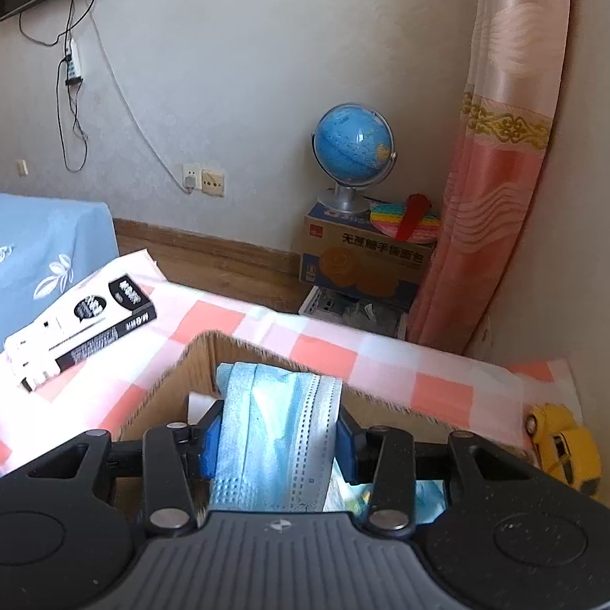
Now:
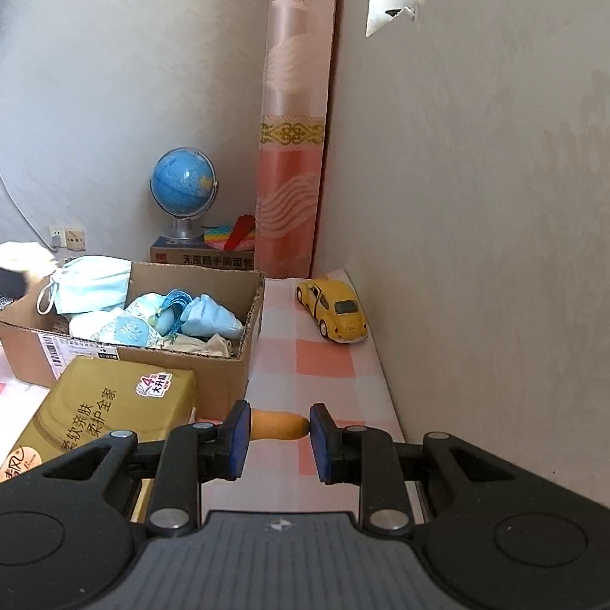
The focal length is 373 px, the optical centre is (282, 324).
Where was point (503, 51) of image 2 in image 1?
out of view
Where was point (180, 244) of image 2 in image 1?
[340, 218]
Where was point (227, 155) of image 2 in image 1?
[407, 121]
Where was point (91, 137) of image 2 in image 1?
[241, 73]
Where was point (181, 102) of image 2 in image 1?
[355, 49]
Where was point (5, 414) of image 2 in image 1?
hidden
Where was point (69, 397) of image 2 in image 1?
out of view
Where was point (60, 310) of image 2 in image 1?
hidden
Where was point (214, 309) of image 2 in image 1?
hidden
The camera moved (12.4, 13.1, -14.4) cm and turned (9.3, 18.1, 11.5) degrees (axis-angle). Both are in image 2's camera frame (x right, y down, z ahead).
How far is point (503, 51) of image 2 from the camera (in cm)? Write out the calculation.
In image 1: out of view, so can't triangulate
Depth ≈ 14.1 cm
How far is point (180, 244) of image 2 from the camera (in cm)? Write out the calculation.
In image 1: (340, 218)
Lens distortion: small
Corrected for the turn = (340, 218) rotated by (-9.3, -18.1, -11.5) degrees = (206, 283)
Disparity in y = 283 - 244 = 39 px
Pixels from centre = 283 - 324 = -41 px
Depth = (focal length * move down - pixels from centre * move ahead) / disparity = (373 * 13.1 - (-41) * (-14.4)) / 39 = (4886.3 - 590.4) / 39 = 4295.9 / 39 = 110.2 cm
